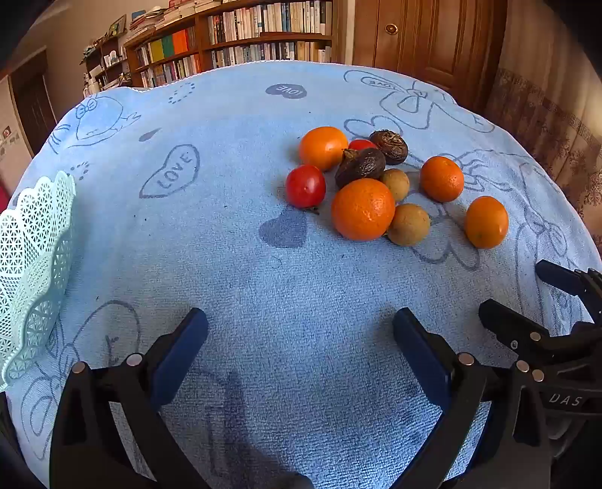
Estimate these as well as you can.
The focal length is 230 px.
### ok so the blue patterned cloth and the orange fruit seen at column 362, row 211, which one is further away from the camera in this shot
The orange fruit.

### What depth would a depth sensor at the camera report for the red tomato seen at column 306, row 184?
14.0 cm.

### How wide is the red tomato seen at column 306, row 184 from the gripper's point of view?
2.6 cm.

